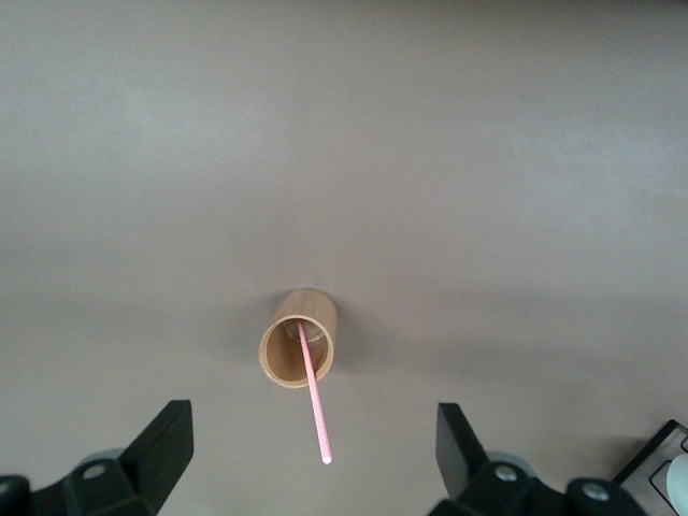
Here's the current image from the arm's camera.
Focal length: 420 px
Need depth of the spot at pixel (x=538, y=418) from the camera.
23.0in

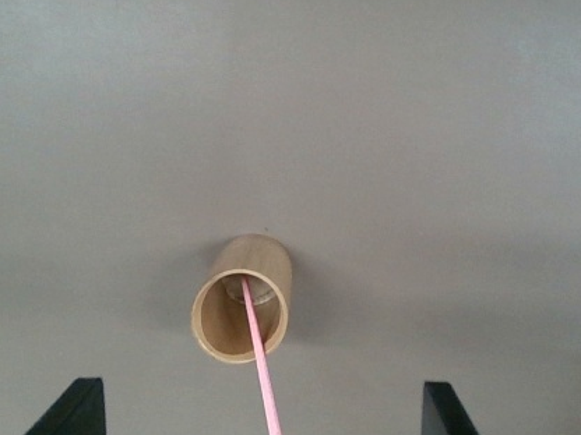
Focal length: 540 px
Need depth of the spot at pixel (x=109, y=186) from the camera.
21.7in

